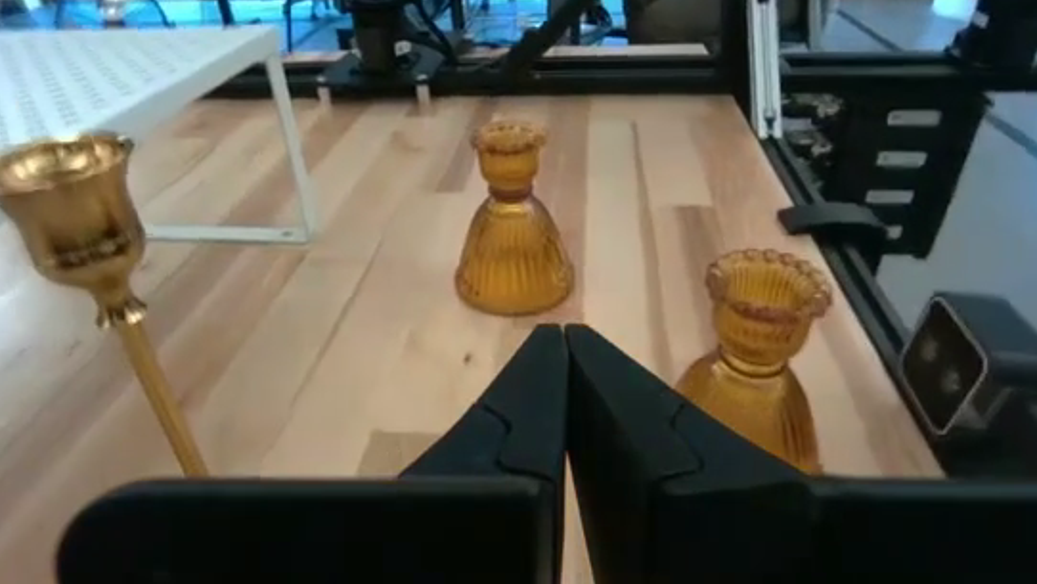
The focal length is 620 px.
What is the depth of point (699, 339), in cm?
34.1
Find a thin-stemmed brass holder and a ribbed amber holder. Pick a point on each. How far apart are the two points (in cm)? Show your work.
Thin-stemmed brass holder: at (52, 182), depth ~ 14.4 cm
Ribbed amber holder: at (515, 270), depth ~ 36.7 cm
Offset in the image plane ~ 11.4 cm
Depth offset = 36.7 - 14.4 = 22.3 cm
Straight-line distance = sqrt(offset in the image plane**2 + depth offset**2) = sqrt(11.4**2 + 22.3**2) = 25.0 cm
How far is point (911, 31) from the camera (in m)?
3.893
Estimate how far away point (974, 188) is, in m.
2.435
